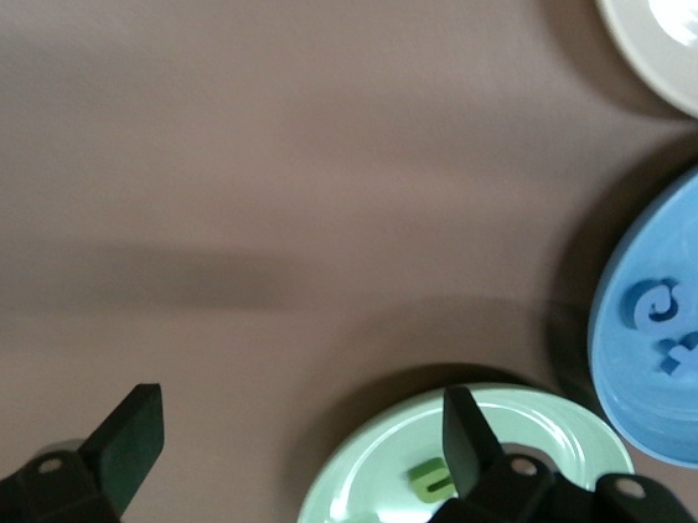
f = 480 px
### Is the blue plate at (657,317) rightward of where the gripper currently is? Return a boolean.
True

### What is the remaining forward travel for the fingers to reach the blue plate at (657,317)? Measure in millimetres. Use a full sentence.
The approach depth from the fingertips to the blue plate at (657,317) is about 96 mm.

